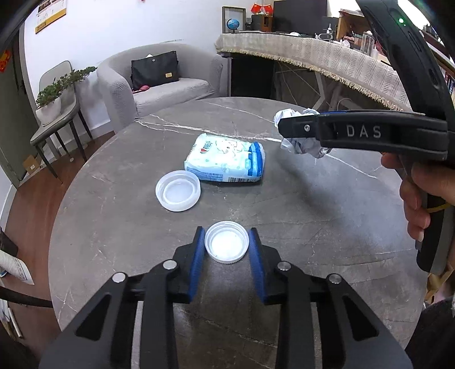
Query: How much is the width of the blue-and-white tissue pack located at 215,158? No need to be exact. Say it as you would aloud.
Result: Seven centimetres
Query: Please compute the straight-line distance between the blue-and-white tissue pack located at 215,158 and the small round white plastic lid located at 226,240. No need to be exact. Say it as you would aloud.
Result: Seven centimetres
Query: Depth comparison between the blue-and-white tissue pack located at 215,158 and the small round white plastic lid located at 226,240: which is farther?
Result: The blue-and-white tissue pack
